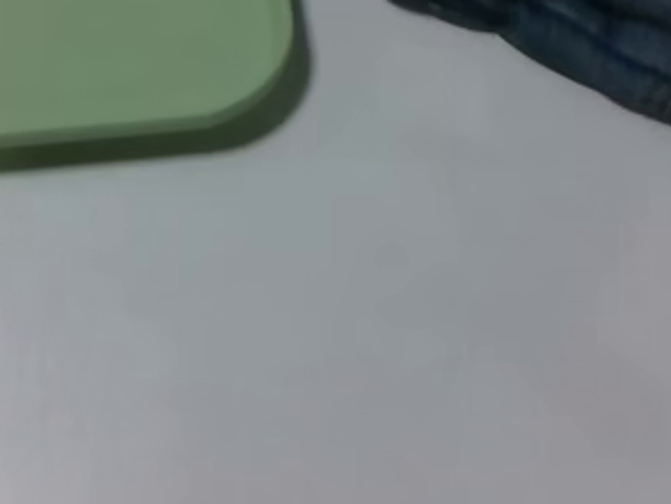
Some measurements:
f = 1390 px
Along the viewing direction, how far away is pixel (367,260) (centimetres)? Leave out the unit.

35.3

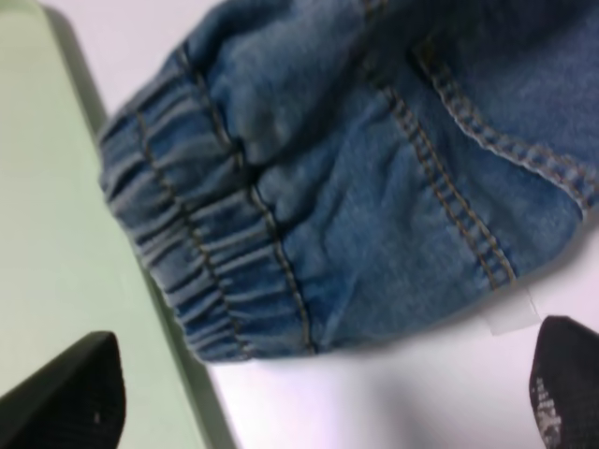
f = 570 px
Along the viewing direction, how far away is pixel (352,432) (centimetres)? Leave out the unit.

21.5

